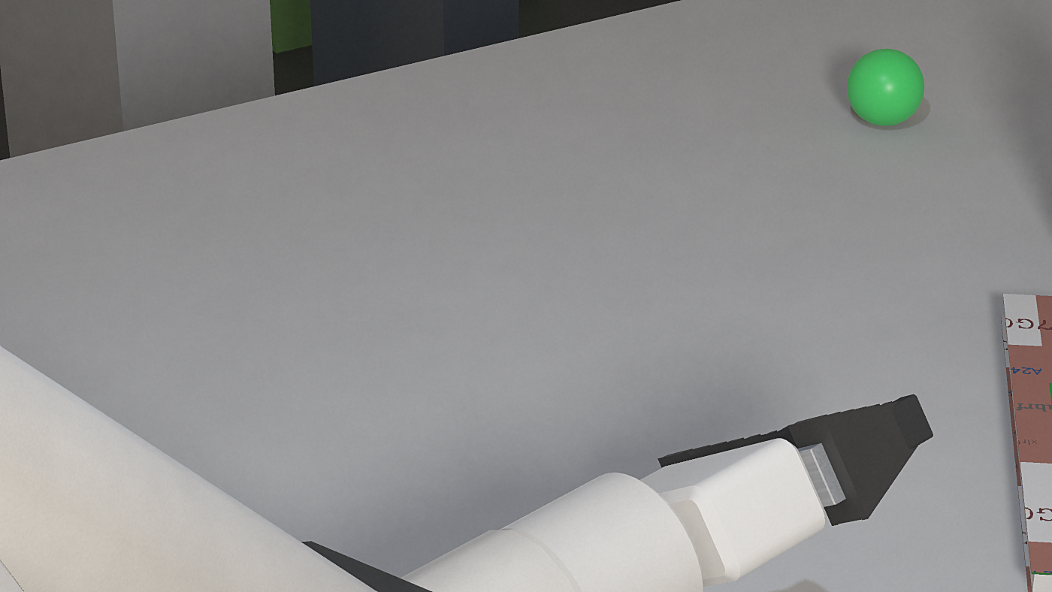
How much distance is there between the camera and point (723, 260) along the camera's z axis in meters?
1.31

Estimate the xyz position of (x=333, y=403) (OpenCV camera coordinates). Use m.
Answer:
(-0.088, 0.049, 1.184)

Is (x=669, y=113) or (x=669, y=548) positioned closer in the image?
(x=669, y=548)

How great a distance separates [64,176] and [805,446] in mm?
604

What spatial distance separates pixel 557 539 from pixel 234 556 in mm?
215

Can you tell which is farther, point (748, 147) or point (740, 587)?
point (748, 147)

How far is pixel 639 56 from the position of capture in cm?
154.1

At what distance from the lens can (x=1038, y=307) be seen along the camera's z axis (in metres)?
1.24

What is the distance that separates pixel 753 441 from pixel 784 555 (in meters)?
0.10

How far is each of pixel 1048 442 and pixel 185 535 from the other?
1.863ft

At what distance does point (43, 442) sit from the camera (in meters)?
0.58

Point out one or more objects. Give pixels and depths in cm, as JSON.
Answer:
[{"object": "ball", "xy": [885, 87], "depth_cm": 142.4}]

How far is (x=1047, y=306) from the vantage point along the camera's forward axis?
1236mm

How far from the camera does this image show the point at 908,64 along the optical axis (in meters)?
1.43

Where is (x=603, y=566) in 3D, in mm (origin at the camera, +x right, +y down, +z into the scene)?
(26, 91, 871)

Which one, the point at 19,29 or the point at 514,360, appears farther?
the point at 19,29

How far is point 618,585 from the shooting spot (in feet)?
2.86

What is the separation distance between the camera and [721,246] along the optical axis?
132.2cm
